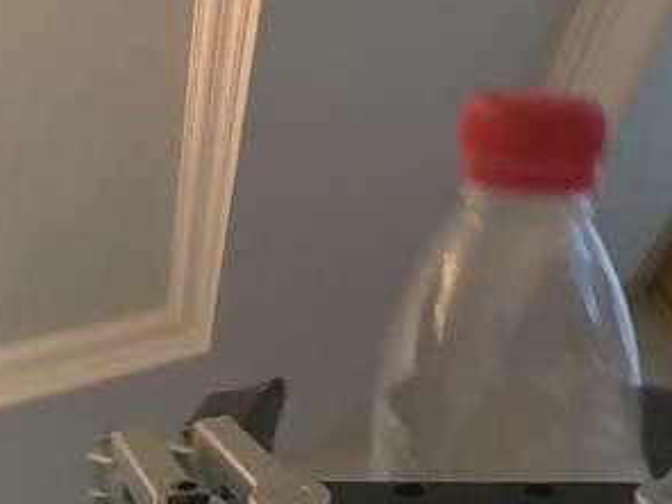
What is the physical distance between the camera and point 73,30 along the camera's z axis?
176.1 cm

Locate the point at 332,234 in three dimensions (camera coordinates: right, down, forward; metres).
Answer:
(-0.005, -0.050, 2.468)

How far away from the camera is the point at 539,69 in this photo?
235.8 centimetres

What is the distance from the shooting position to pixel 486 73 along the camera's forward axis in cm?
227.1

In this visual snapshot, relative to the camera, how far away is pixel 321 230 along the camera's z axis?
243.5 cm

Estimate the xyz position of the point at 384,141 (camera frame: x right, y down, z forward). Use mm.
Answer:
(129, -286, 2283)

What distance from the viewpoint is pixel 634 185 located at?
2.601 meters

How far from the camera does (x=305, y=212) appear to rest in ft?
7.690

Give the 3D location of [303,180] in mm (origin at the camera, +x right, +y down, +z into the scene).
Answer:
(-79, -182, 2246)

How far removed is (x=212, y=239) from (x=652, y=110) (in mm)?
1220

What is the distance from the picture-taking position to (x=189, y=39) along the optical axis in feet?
6.278

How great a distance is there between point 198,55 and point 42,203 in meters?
0.492

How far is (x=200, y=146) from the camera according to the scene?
212.0cm

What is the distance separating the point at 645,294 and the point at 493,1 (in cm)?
162.1

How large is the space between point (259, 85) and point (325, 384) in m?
1.396

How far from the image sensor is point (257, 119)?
2.019 m
